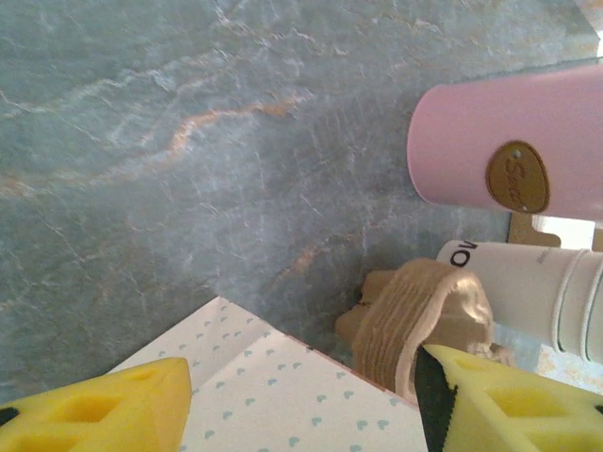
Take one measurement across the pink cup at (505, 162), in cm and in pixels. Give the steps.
True size ≈ 9.5 cm
Edges: (505, 78), (505, 209)
Apparent size = 209 − 78 = 131 px
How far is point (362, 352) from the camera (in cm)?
23.3
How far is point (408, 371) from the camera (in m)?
0.21
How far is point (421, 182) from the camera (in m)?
0.31
